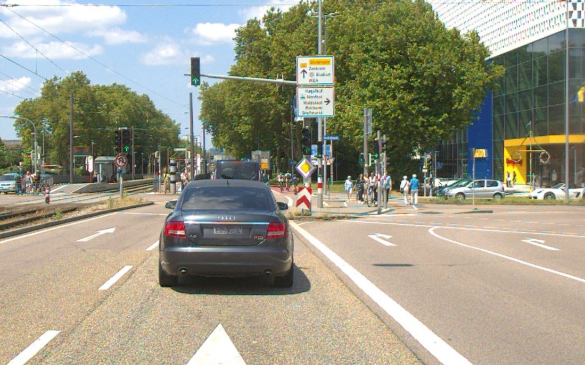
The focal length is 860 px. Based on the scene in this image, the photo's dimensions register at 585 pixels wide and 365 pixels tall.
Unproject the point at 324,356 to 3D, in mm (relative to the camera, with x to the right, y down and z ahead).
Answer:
(271, 1411, 7337)

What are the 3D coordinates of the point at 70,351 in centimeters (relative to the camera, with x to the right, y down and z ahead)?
(-188, 137, 721)

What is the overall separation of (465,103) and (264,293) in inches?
2647

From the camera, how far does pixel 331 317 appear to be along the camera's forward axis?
938 cm

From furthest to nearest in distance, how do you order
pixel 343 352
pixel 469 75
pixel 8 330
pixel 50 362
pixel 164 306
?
pixel 469 75, pixel 164 306, pixel 8 330, pixel 343 352, pixel 50 362

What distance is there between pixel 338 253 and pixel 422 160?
190ft

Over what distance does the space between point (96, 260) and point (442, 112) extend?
64714 millimetres

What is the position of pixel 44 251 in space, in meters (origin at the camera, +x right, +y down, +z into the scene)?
(-4.79, 1.28, 16.42)

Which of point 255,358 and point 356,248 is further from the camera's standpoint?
point 356,248

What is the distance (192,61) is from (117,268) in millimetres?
22956

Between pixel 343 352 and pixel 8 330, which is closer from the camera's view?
pixel 343 352

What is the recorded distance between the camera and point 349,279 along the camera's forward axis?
41.6 ft

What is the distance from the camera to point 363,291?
37.7 feet

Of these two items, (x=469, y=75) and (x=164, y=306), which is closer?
(x=164, y=306)

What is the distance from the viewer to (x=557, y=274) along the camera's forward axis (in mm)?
13714

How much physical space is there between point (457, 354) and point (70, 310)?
4.32 metres

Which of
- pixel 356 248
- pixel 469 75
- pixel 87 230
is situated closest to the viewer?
pixel 356 248

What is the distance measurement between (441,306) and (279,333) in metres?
2.68

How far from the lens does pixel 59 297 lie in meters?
10.5

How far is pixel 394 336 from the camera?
8.25 meters

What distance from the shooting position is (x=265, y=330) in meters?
8.47

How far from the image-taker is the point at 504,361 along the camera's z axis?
724 cm

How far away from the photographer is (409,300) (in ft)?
34.6
